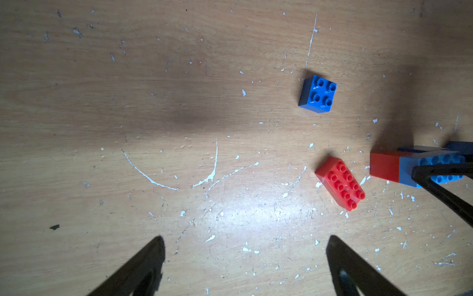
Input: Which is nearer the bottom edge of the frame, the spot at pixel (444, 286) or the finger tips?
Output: The spot at pixel (444, 286).
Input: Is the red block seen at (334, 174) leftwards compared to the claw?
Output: No.
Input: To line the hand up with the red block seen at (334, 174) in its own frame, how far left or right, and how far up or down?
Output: Right 4.7 inches / down 1.3 inches.
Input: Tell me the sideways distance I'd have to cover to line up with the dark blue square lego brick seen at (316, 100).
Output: Right 3.5 inches.
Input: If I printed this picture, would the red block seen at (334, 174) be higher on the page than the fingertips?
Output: Yes.
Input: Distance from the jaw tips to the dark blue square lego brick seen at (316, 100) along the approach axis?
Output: ~5.2 inches.
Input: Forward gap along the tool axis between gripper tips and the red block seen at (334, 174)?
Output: ~4.3 inches.
